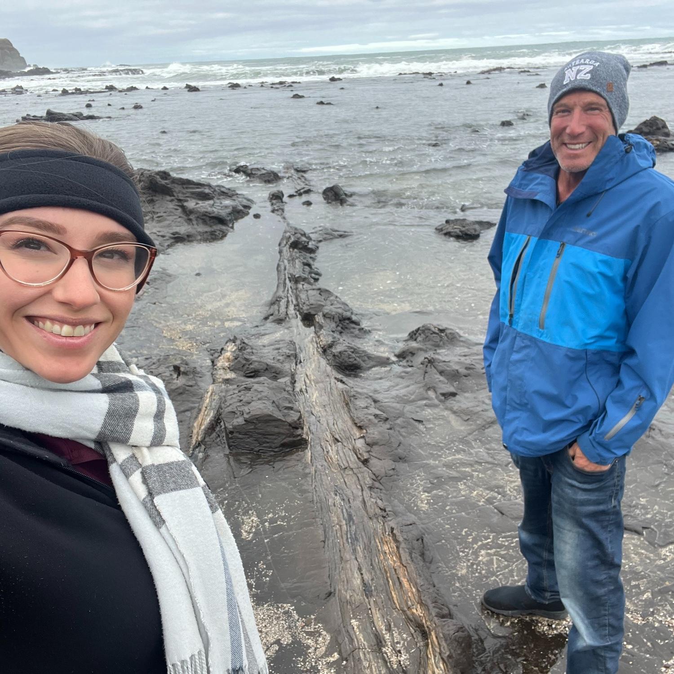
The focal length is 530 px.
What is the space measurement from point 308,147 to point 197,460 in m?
17.4

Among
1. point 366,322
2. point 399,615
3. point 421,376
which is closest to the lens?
point 399,615

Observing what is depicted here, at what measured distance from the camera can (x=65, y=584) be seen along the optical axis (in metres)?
1.08

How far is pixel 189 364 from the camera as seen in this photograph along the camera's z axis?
5.44 meters

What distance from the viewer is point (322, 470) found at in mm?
3752

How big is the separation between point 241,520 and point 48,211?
2.73 meters

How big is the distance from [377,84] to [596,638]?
53985 mm

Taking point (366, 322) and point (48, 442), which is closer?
point (48, 442)

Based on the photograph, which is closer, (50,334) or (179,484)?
(50,334)

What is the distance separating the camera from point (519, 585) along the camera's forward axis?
2998mm

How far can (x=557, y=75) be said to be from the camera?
244 centimetres

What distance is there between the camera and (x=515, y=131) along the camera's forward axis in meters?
21.5

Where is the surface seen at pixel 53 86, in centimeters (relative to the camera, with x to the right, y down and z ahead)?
(-3227, -2848, 6047)

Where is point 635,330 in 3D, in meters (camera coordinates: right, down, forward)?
(1.15, -0.02, 2.05)

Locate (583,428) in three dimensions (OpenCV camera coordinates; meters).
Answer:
(1.03, 0.38, 2.21)

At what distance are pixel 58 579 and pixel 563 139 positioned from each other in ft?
7.81

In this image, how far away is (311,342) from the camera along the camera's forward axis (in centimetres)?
569

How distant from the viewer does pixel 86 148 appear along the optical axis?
138 centimetres

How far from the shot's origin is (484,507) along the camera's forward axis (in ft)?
12.2

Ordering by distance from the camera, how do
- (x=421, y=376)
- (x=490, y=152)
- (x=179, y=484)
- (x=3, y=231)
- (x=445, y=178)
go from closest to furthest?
(x=3, y=231), (x=179, y=484), (x=421, y=376), (x=445, y=178), (x=490, y=152)

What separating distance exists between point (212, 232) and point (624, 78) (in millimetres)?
8670

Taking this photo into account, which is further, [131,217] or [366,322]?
[366,322]

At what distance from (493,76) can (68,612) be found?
201 feet
